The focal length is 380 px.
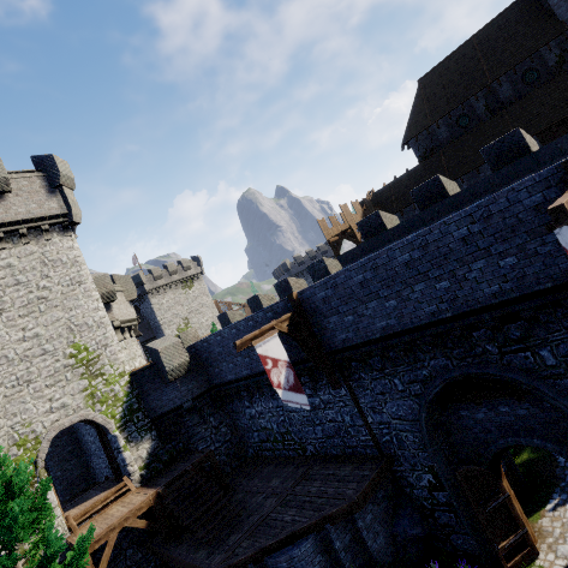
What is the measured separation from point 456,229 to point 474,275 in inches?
52.3

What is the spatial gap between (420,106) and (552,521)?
35.3 m

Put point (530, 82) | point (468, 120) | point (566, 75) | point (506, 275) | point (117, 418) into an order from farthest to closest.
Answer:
point (468, 120), point (530, 82), point (566, 75), point (117, 418), point (506, 275)

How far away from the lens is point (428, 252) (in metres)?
11.1

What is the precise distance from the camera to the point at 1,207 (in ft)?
62.6

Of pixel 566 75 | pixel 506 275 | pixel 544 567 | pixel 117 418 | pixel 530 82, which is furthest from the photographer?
pixel 530 82

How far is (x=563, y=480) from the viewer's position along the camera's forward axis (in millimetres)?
15543

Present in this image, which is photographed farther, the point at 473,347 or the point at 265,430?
the point at 265,430

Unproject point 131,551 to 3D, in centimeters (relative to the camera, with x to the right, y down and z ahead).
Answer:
(-656, 1142, 1796)

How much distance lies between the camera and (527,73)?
29926 mm

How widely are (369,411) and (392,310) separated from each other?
4835mm

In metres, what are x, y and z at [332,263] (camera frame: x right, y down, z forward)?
(2.48, -1.13, 19.62)

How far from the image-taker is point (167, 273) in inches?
2320

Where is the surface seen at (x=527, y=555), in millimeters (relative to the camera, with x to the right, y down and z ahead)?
(7819, 8588, 13131)

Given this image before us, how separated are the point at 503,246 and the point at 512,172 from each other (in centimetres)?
401

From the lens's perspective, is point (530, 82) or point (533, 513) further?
point (530, 82)

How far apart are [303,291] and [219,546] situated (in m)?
9.67

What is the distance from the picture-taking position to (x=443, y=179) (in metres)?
14.4

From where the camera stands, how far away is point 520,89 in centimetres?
3044

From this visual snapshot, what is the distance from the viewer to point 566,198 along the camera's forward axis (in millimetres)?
6199

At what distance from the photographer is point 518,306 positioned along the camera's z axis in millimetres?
9995

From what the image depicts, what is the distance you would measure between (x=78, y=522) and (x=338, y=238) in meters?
28.0

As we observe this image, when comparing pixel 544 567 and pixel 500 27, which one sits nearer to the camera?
pixel 544 567
